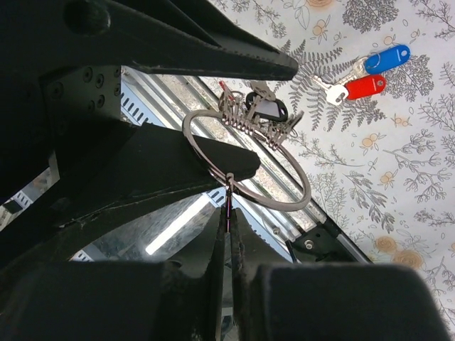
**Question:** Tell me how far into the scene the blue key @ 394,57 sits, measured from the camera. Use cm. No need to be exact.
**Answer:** 32 centimeters

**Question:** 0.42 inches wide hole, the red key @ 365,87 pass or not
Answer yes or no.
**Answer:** No

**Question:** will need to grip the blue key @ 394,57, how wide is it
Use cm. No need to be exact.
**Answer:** 2 centimeters

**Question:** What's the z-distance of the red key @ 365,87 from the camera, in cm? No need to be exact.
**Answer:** 33 centimeters

